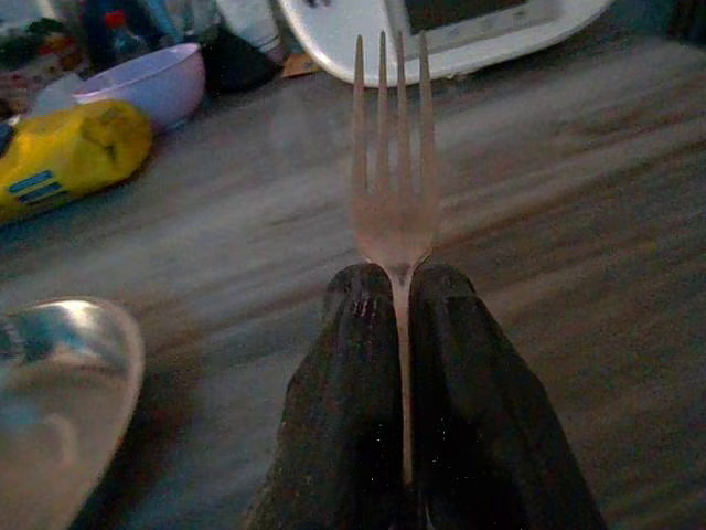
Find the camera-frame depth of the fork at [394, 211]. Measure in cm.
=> 11.9 cm
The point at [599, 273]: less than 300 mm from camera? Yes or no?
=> yes
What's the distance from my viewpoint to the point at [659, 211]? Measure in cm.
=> 19.1 cm
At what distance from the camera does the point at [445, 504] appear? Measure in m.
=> 0.065 m
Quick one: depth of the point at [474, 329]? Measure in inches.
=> 2.8 in
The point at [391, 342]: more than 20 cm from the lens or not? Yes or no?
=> no
